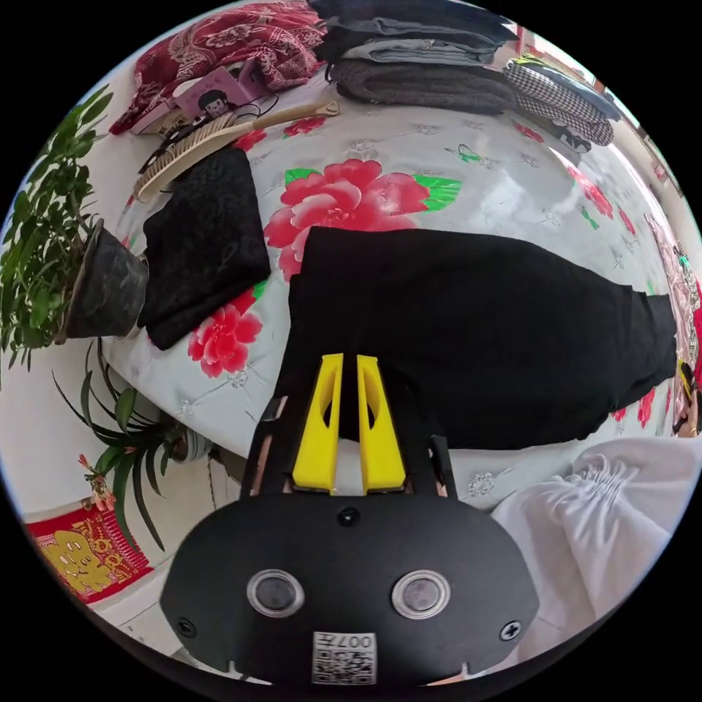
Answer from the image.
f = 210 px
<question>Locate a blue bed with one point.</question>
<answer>I can't answer that: there isn't a blue bed in the photo.</answer>
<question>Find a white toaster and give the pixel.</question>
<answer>This photo doesn't show any white toaster.</answer>
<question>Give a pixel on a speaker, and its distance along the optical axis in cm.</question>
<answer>I can't see the speaker here.</answer>
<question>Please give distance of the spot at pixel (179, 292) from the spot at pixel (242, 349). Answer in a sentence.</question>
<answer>Measured in 3D, the distance from the spot at pixel (179, 292) to the spot at pixel (242, 349) is 13.8 cm.</answer>
